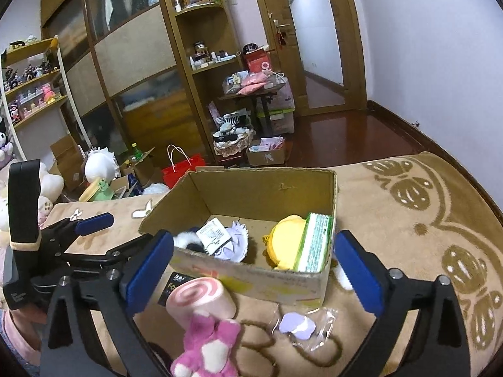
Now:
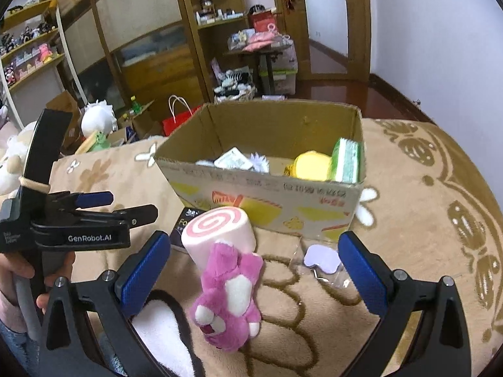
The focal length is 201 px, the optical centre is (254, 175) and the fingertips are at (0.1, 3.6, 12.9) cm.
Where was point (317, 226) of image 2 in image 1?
[290, 297]
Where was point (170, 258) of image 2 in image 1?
[159, 317]
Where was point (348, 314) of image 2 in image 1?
[321, 374]
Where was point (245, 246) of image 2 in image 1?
[223, 314]
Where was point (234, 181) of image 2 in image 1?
[205, 263]
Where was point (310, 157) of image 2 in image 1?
[288, 225]
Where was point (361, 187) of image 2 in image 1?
[321, 275]
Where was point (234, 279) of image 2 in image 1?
[211, 343]
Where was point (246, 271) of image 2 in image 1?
[223, 337]
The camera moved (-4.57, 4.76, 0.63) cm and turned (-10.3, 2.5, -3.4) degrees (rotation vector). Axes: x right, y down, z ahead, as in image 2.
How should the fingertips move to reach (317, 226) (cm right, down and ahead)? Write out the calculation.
Match in image 1: (290, 297)
Lens distortion: noticeable, but triangulation still works here
Without the rotation = (290, 297) rotated by (10.3, -2.5, 3.4) degrees = (273, 253)
Parallax in x = 273 − 317 = -44 px
Pixels from centre = 273 − 254 = 19 px
Depth = (focal length × move right − pixels from centre × move ahead) ÷ parallax = (201 × (-4.57) − 19 × 0.63) ÷ (-44) = (-918.57 − 11.97) ÷ (-44) = -930.54 ÷ (-44) = 21.1 cm
Right of the camera ≈ 7.1 cm
Down from the camera ≈ 5.7 cm
Offset = (right, down, depth) − fingertips = (7.1, 5.7, 21.1) − (0.1, 3.6, 12.9) = (7.0, 2.1, 8.2) cm
Between the fingers? no
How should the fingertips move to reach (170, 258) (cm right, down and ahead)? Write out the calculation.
Match in image 1: (159, 317)
Lens distortion: too large to triangulate
Depth ≈ 24.6 cm
Right of the camera ≈ -11.8 cm
Down from the camera ≈ 11.8 cm
Offset = (right, down, depth) − fingertips = (-11.8, 11.8, 24.6) − (0.1, 3.6, 12.9) = (-11.9, 8.2, 11.7) cm
Between the fingers? no
